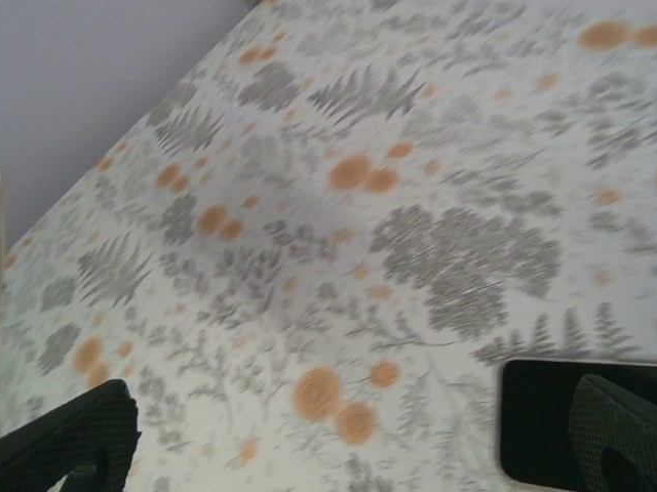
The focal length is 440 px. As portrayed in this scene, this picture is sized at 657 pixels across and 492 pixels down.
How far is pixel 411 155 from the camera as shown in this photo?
16.59 inches

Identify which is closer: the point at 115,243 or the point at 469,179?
the point at 469,179

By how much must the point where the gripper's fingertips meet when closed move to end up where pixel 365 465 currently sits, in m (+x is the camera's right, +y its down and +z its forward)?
(0.019, 0.111, 0.193)

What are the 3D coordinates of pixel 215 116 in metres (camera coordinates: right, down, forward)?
(-0.162, -0.186, 0.642)

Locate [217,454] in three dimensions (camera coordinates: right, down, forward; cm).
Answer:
(-8.6, 16.3, 34.4)

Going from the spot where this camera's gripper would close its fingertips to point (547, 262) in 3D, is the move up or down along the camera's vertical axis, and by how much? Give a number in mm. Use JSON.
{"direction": "up", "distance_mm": 23}

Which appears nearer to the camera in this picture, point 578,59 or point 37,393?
point 578,59

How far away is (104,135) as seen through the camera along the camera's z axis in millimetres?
778

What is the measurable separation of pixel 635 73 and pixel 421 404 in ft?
1.057

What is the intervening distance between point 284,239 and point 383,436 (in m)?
0.213

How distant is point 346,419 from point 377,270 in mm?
121

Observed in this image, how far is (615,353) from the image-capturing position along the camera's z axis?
25.4cm

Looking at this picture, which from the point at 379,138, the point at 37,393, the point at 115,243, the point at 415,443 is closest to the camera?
the point at 415,443

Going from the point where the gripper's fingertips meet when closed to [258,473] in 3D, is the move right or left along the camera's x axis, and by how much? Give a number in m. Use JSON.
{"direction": "left", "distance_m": 0.057}

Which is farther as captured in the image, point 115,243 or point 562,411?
point 115,243

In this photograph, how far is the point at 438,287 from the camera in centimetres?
33.3

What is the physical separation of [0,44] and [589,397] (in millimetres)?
834

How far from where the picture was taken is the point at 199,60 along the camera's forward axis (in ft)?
2.542

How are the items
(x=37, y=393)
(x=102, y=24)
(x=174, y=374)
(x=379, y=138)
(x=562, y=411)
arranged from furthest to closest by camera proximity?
(x=102, y=24)
(x=37, y=393)
(x=379, y=138)
(x=174, y=374)
(x=562, y=411)

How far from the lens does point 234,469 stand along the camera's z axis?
0.330 meters

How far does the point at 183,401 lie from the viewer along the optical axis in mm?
388

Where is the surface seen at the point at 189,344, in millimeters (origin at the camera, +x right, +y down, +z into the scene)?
(-131, 94, 421)

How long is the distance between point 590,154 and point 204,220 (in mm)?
394

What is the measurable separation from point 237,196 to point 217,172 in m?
0.067

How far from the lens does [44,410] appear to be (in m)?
0.466

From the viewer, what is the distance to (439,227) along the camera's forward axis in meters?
0.362

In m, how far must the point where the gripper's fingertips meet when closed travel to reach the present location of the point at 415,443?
0.214
